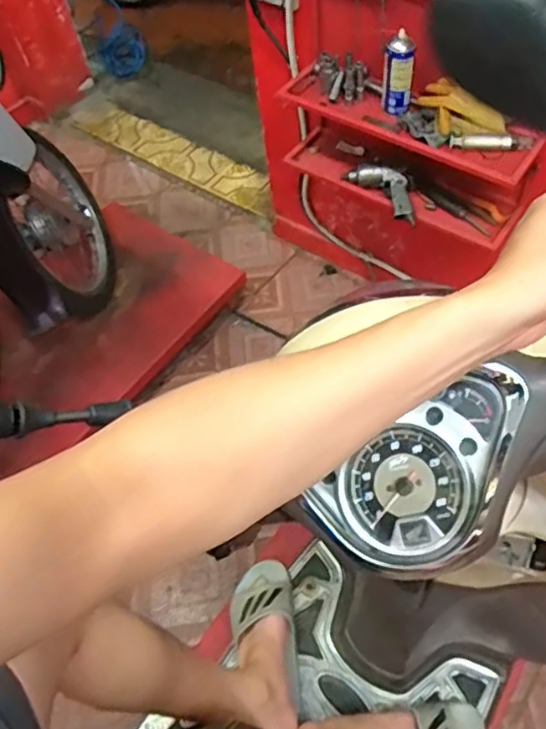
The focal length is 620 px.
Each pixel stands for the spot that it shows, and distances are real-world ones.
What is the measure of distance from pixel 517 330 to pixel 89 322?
5.525 ft

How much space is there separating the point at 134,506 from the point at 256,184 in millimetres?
2116

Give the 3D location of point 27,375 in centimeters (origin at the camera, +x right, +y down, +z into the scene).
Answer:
(-69.4, 2.3, 185.6)

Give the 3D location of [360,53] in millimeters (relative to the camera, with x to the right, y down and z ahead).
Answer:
(197, -706, 1318)

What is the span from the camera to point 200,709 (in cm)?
84.6

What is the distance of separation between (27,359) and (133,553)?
5.363 ft

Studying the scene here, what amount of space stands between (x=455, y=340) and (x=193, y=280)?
1633mm

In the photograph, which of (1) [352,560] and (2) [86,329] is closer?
(1) [352,560]

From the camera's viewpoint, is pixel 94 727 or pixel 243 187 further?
pixel 243 187

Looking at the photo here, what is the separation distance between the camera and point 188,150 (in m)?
2.482

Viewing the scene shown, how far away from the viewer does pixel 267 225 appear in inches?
85.70

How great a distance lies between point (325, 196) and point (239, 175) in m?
0.664

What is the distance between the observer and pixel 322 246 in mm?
2044

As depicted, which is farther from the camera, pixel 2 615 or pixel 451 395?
pixel 451 395

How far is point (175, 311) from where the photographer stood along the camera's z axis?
1878 mm

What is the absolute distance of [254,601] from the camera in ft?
3.533

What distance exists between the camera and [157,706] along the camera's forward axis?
0.827 m

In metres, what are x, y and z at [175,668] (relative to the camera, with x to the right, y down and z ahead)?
(-0.119, 0.379, 0.842)

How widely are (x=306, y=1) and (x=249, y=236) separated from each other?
90.6 cm

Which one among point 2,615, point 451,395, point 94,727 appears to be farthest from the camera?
point 94,727

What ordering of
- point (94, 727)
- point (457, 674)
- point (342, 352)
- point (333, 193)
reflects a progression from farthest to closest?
1. point (333, 193)
2. point (94, 727)
3. point (457, 674)
4. point (342, 352)

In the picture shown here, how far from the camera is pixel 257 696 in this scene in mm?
905

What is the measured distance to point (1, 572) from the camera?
0.301 metres
